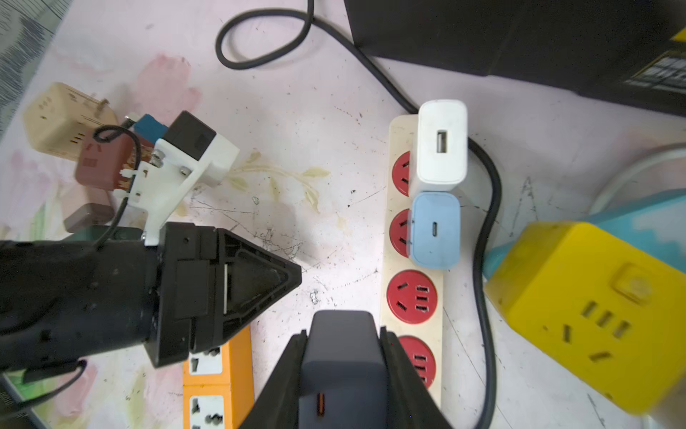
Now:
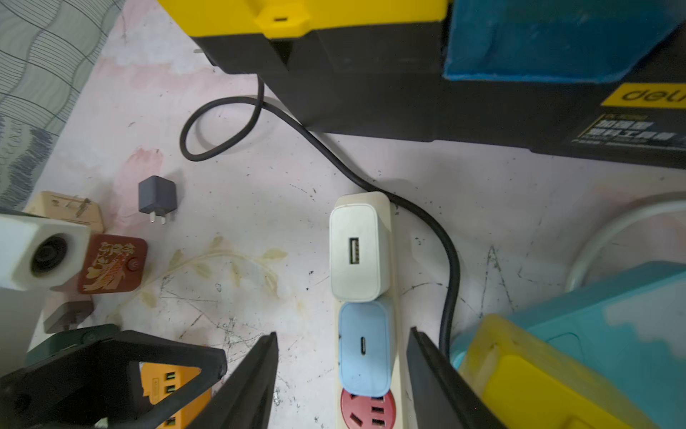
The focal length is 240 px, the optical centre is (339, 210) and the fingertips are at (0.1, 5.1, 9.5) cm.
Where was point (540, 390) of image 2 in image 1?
[600, 249]
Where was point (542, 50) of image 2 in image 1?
out of view
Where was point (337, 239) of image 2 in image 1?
[425, 131]
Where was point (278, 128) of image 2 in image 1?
[323, 49]
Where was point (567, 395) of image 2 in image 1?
[626, 249]
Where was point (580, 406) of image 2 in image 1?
[636, 256]
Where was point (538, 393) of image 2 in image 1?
[597, 251]
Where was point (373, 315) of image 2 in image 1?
[446, 204]
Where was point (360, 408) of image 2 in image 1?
[406, 297]
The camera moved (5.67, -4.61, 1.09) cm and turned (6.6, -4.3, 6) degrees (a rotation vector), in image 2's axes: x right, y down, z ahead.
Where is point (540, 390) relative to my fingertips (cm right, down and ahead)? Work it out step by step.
Same point in image 1: (600, 249)
Lens distortion: small
Corrected for the turn = (600, 249) rotated by (-6.6, 4.3, -6) degrees = (654, 251)
Parallax in y = 251 - 390 = -139 px
Pixels from centre = 251 - 210 = 41 px
Depth = (focal length * move down - pixels from centre * move ahead) / parallax = (240 * (-4.61) - 41 * 1.09) / (-139) = (-1106.4 - 44.69) / (-139) = -1151.09 / (-139) = 8.3 cm
Right of the camera ~ 7.0 cm
Down from the camera ~ 5.8 cm
From the fingertips = (right, down, depth) - fingertips = (7.0, 5.8, 8.3) - (0.1, 5.1, 9.5) = (6.9, 0.7, -1.2) cm
Between the fingers? no
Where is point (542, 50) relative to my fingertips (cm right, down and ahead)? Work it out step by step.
Same point in image 1: out of view, so can't triangulate
Estimated depth ~ 9.0 cm
Right of the camera ~ 7.6 cm
Down from the camera ~ -5.5 cm
From the fingertips = (right, down, depth) - fingertips = (7.6, -5.5, 9.0) - (0.1, 5.1, 9.5) = (7.5, -10.6, -0.5) cm
Between the fingers? no
